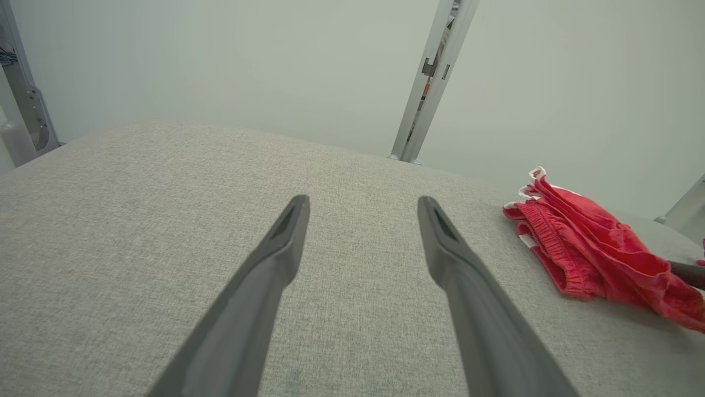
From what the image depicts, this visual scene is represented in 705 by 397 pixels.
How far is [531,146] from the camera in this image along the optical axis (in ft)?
2.431

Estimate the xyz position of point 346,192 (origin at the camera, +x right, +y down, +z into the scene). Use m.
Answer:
(-0.007, 0.003, 0.314)

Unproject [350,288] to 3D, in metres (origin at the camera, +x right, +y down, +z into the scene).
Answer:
(-0.001, 0.077, 0.209)

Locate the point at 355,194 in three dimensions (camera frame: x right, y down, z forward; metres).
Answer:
(0.004, 0.005, 0.315)

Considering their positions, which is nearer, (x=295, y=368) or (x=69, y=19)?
(x=295, y=368)

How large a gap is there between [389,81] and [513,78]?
299 millimetres

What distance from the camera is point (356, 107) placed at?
2.279 feet

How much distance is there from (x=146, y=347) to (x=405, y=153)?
2.293 ft

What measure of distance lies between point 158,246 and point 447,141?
697 mm

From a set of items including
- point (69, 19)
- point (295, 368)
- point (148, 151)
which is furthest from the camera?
point (69, 19)

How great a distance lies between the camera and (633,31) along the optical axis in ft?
1.903

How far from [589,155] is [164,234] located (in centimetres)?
99.8

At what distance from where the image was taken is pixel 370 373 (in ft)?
0.542

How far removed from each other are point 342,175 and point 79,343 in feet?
0.889

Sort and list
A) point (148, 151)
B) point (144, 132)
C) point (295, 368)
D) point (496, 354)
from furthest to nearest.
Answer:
point (144, 132), point (148, 151), point (295, 368), point (496, 354)

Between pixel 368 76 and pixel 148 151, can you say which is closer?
pixel 148 151

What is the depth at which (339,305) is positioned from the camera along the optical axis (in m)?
0.196

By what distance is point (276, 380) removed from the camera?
0.153 meters

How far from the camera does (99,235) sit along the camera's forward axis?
0.665 ft

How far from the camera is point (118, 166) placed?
27.7 cm

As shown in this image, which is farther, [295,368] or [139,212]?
[139,212]

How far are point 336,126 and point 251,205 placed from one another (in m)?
0.502

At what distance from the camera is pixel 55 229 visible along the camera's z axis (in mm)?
198
